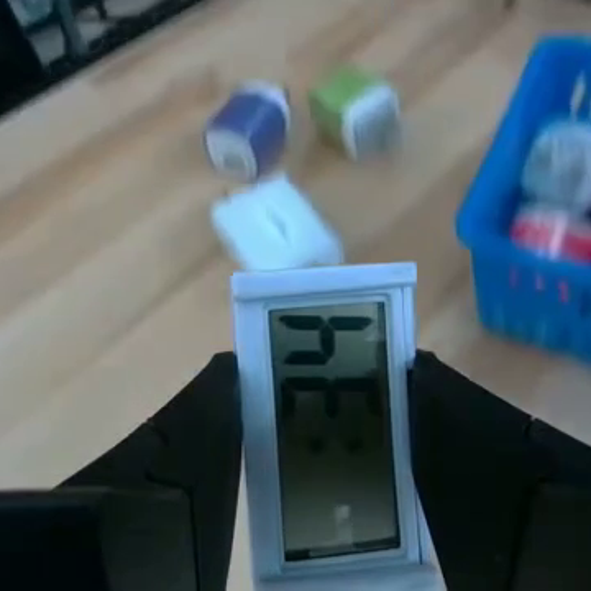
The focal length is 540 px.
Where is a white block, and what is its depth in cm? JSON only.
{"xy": [276, 235], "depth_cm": 20.7}
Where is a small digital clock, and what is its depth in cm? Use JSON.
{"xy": [324, 317], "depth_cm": 9.5}
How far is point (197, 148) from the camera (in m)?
0.280
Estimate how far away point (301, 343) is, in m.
0.094
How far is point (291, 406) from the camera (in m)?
0.093
